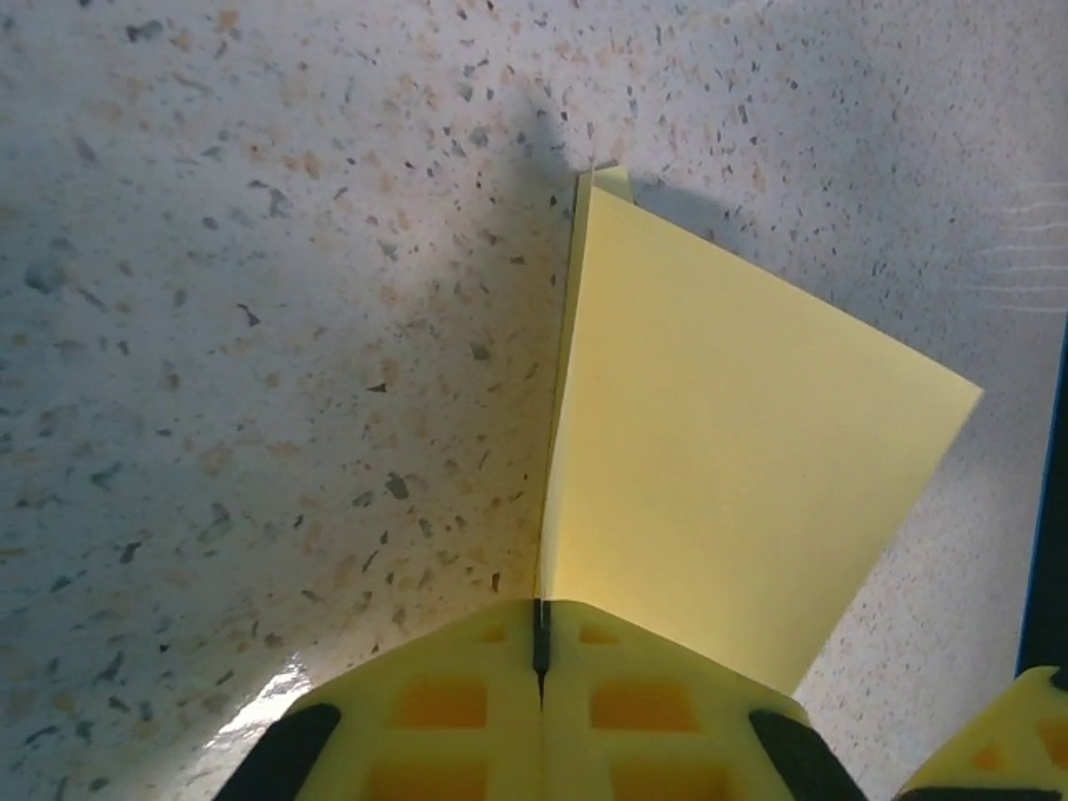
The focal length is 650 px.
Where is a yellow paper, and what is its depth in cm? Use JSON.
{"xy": [746, 441], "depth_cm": 11.6}
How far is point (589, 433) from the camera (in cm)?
11.8
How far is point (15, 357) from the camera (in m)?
0.07
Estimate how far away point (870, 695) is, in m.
0.27
